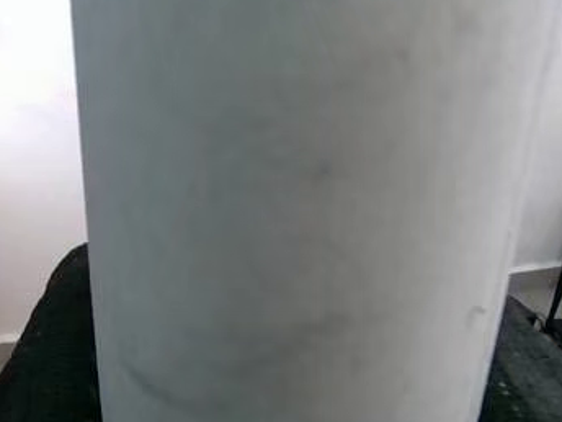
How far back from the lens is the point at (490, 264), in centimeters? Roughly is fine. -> 7 cm
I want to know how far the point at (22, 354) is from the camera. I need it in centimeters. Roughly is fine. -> 7 cm
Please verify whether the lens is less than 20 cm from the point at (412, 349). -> Yes
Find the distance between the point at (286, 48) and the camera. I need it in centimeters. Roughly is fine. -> 5 cm
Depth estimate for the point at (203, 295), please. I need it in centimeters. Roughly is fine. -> 6 cm
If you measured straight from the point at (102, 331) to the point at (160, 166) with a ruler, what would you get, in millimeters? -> 16 mm
